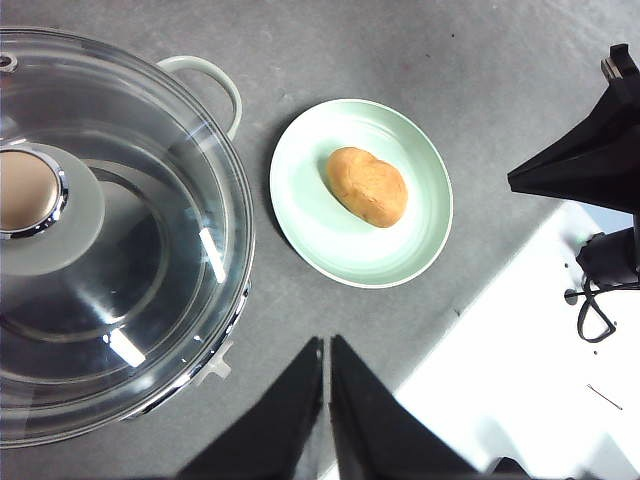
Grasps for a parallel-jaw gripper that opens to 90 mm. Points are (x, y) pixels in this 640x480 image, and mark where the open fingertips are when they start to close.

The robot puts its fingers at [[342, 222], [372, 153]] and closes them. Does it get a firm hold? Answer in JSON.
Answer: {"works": true}

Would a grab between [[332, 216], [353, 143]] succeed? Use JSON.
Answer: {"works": true}

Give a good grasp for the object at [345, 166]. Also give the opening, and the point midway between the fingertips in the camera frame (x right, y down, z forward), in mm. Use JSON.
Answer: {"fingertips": [[341, 218], [383, 158]], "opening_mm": 87, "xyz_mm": [31, -54, 472]}

